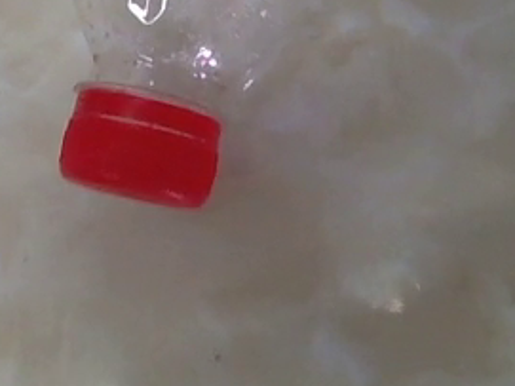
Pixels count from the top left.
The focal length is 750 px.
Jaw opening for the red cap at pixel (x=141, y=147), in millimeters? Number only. 21
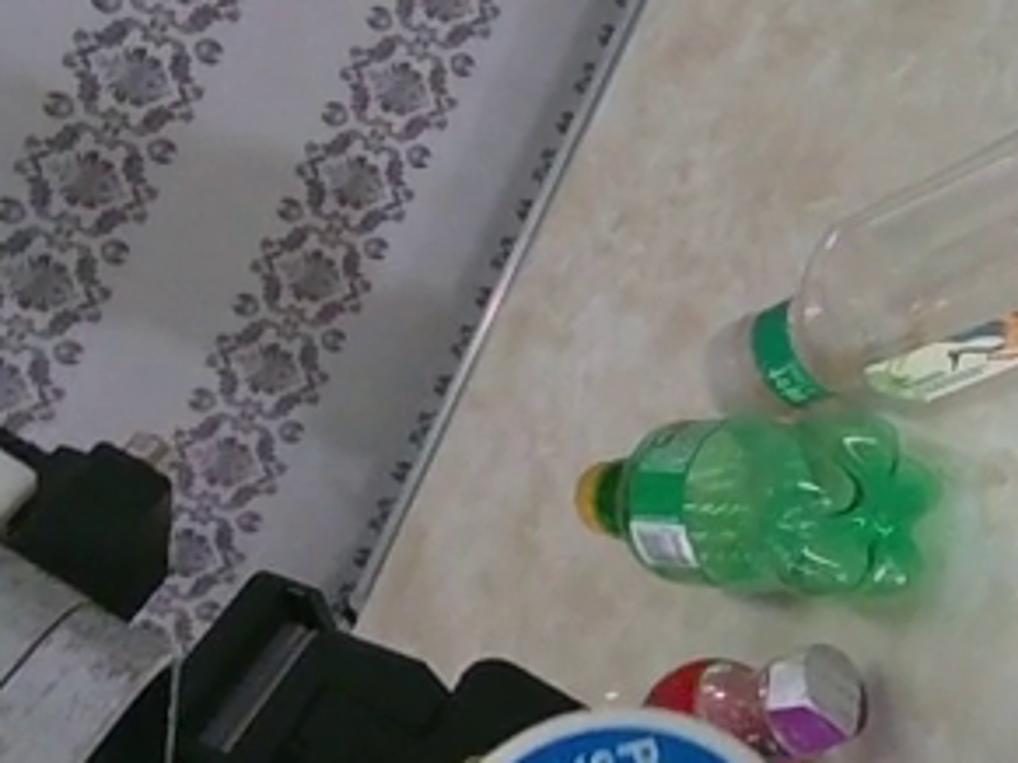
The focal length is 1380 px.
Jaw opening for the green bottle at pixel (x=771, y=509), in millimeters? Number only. 61
